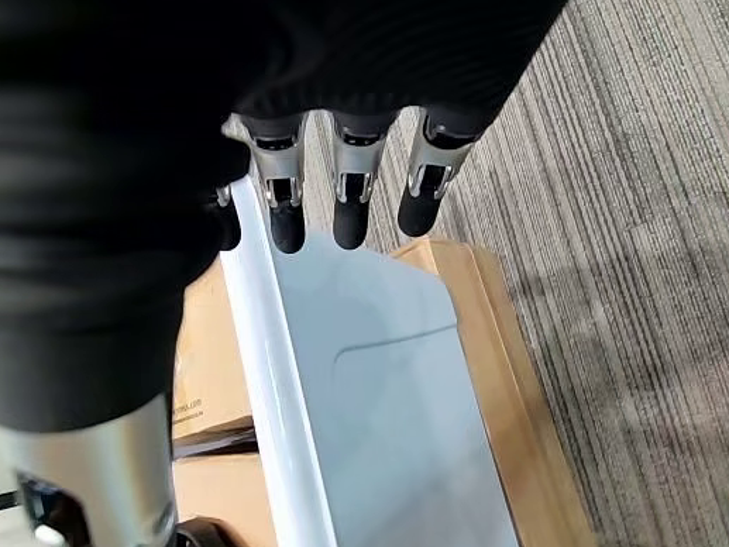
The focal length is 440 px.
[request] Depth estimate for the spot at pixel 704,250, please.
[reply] 0.495 m
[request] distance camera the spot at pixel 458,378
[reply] 0.391 m
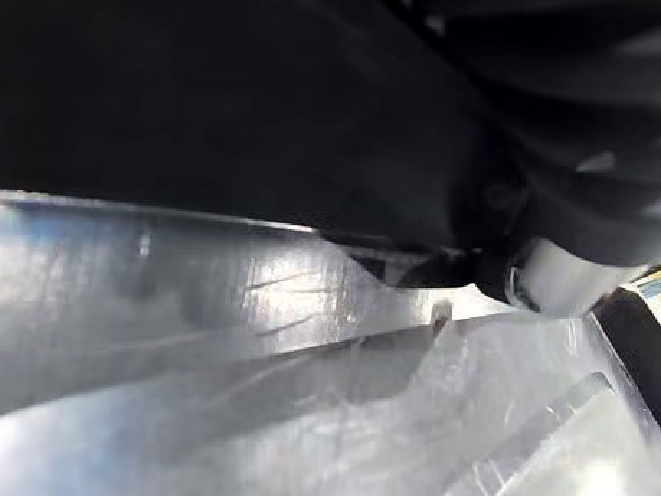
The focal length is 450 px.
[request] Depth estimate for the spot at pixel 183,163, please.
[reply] 0.072 m
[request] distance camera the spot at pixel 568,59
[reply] 0.066 m
